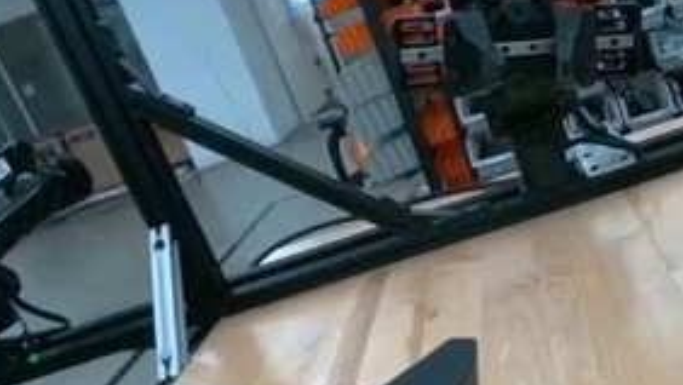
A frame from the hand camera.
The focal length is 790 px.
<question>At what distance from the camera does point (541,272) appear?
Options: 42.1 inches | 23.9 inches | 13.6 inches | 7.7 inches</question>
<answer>23.9 inches</answer>
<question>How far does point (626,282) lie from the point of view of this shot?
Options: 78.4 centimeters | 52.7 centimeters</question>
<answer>52.7 centimeters</answer>
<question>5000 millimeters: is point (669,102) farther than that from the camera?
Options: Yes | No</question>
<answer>No</answer>
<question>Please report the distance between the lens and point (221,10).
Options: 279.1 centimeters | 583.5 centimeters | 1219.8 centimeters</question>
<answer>583.5 centimeters</answer>
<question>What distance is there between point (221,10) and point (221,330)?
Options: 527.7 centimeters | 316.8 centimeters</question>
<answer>527.7 centimeters</answer>
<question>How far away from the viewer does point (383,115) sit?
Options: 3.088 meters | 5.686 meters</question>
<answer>3.088 meters</answer>
